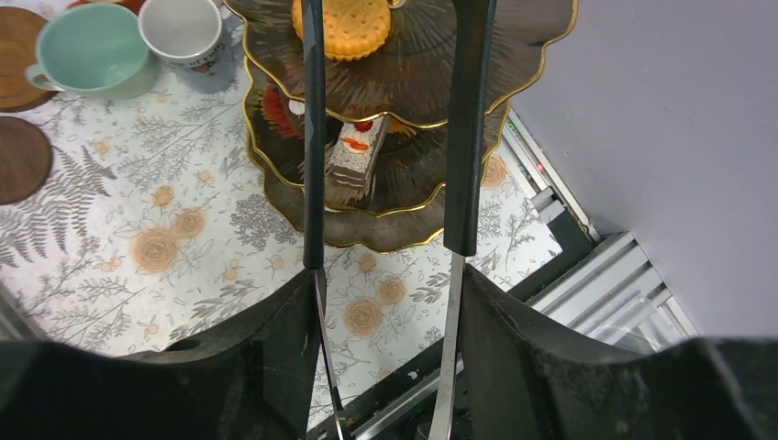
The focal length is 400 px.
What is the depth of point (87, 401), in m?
0.038
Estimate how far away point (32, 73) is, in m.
0.358
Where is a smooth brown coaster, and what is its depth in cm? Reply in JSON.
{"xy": [25, 147], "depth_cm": 38.9}
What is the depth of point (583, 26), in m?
0.364
